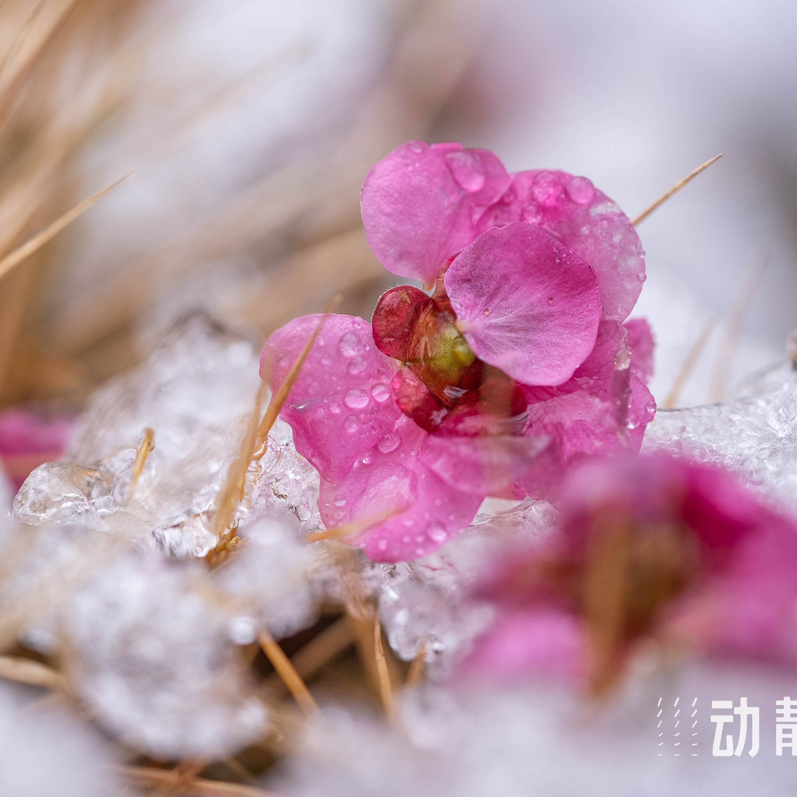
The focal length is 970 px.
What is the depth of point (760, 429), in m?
0.064
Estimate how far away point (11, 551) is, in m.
0.064
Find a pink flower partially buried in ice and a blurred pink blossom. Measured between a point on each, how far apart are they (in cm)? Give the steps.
Pink flower partially buried in ice: pixel (469, 349), depth ≈ 5.6 cm
Blurred pink blossom: pixel (647, 576), depth ≈ 4.4 cm
Offset across the image ≈ 1.3 cm
Depth offset = 5.6 - 4.4 = 1.2 cm
Straight-line distance = sqrt(offset across the image^2 + depth offset^2) = sqrt(1.3^2 + 1.2^2) = 1.8 cm
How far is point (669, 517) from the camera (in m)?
0.045
